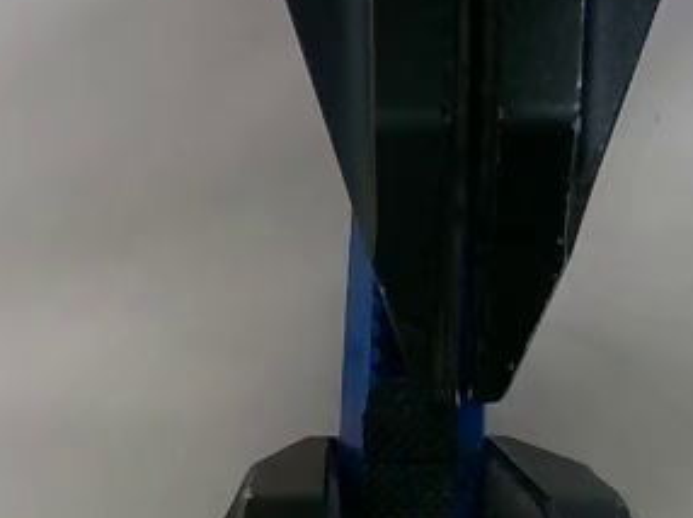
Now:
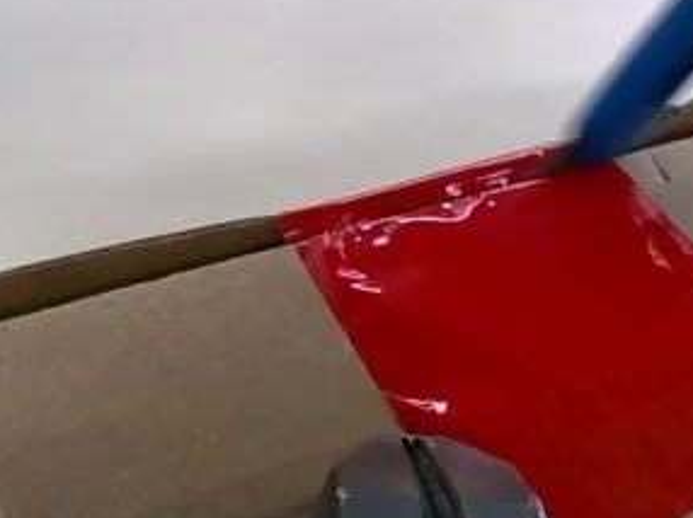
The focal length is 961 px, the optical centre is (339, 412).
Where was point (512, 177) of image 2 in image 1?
out of view
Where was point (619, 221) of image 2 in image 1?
out of view
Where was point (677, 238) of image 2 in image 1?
out of view
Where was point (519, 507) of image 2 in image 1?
on the gripper
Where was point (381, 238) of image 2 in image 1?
out of view
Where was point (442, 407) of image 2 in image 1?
out of view
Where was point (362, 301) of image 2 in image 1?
out of view
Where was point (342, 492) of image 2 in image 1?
on the gripper
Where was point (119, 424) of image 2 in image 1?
out of view
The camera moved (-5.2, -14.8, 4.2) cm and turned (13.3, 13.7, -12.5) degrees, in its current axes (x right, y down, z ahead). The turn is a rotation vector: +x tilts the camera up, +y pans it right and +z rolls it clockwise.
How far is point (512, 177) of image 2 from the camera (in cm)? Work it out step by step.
Match in image 1: out of view, so can't triangulate
Estimated depth ≈ 13.9 cm
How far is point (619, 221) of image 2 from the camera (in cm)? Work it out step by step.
Match in image 1: out of view, so can't triangulate
Estimated depth ≈ 13.7 cm
